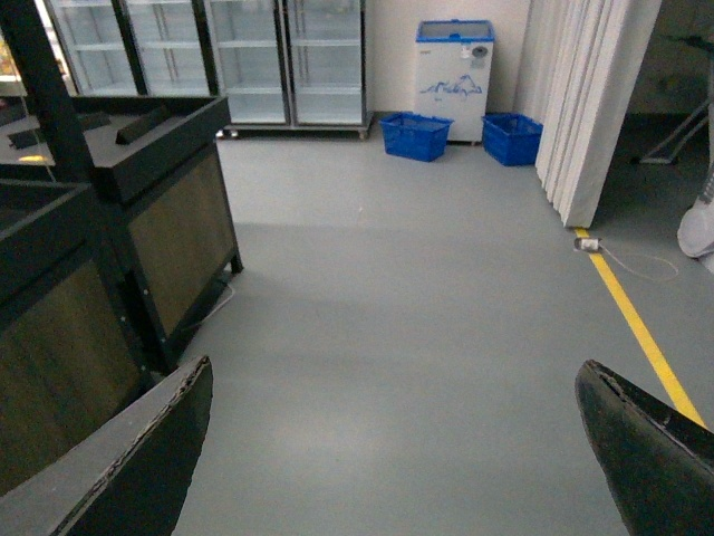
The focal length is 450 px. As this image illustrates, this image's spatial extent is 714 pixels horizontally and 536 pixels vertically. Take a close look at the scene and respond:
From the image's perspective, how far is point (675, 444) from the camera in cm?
7.2

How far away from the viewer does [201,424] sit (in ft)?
0.305

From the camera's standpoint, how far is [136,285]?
110.0 centimetres

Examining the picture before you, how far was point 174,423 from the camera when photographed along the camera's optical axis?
81mm

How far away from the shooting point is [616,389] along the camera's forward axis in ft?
0.283

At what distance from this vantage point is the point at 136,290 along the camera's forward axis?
1.105m

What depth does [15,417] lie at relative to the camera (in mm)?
791

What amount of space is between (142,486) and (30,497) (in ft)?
0.052

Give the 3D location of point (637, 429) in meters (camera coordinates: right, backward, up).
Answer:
(0.051, -0.080, -0.028)

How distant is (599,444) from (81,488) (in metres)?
0.093

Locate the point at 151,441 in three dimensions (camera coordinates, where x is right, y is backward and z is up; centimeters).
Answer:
(-3.5, -7.4, -2.8)

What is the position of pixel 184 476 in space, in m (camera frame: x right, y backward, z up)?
(-0.034, -0.087, -0.040)

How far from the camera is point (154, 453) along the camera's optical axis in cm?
7.6

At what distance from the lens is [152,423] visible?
7.5cm
